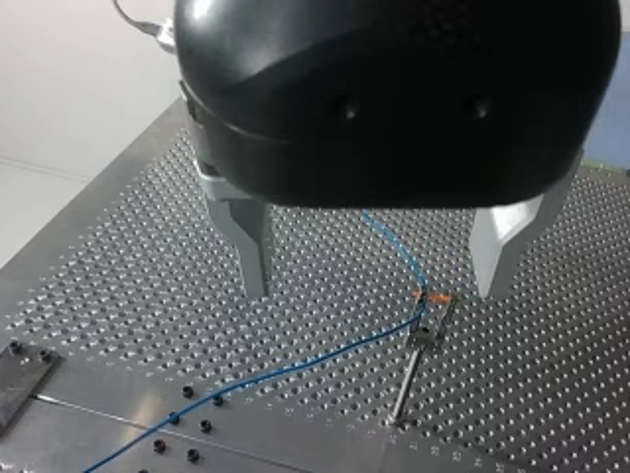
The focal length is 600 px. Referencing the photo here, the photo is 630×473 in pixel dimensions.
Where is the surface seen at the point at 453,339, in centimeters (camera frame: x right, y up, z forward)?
(15.5, -11.5, 66.0)

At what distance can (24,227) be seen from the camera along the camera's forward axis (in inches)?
69.85

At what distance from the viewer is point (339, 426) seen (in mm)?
555

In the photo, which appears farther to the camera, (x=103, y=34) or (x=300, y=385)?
(x=103, y=34)

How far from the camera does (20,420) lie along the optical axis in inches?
20.61

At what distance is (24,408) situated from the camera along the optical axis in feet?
1.748

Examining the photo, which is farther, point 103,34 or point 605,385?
point 103,34

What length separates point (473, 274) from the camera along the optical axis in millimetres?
755

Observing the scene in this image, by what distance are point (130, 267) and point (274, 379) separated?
0.229m

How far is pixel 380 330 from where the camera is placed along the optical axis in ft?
2.169

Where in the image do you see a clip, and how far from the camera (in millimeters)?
(428,330), 494 millimeters

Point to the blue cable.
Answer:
(302, 365)

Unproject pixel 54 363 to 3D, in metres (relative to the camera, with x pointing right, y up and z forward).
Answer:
(-0.248, -0.121, 0.574)

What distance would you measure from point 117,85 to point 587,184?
1.278 meters

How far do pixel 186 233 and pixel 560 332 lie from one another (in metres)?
0.467

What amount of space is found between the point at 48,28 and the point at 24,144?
435mm

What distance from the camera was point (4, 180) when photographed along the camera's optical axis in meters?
1.941

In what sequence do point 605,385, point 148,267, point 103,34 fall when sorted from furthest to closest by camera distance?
point 103,34
point 148,267
point 605,385

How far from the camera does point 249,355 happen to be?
0.610 metres
